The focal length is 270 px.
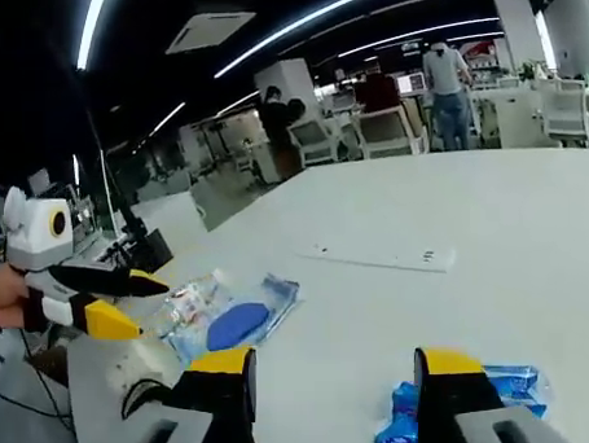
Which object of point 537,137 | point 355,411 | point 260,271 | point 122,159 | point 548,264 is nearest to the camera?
point 355,411

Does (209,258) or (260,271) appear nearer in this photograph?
(260,271)

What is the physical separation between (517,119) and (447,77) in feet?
2.940

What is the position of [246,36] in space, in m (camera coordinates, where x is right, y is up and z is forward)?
(-0.889, 3.040, 3.748)

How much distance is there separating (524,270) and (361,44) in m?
5.727

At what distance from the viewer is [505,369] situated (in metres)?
0.166

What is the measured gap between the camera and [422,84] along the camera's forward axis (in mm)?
2696

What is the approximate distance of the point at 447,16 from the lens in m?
3.540

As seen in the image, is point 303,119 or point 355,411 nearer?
point 355,411

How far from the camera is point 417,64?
259.9 centimetres

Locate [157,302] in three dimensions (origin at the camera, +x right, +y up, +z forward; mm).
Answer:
(-327, -185, 566)

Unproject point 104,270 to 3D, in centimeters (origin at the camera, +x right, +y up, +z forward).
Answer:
(-20.7, -5.0, 23.9)

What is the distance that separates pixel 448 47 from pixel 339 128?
1.783 m

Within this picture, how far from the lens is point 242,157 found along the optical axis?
503.9 cm

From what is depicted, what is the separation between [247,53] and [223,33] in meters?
1.304

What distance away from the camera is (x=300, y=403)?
240 millimetres

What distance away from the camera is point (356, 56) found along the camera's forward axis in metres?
4.690

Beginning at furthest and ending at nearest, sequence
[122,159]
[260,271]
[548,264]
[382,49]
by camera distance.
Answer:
[122,159] → [382,49] → [260,271] → [548,264]

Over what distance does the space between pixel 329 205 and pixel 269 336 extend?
0.437 m

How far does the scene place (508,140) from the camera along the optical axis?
2.119 meters

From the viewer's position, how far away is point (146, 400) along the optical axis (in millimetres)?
283

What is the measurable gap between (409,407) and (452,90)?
2685 millimetres

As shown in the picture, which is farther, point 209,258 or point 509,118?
point 509,118
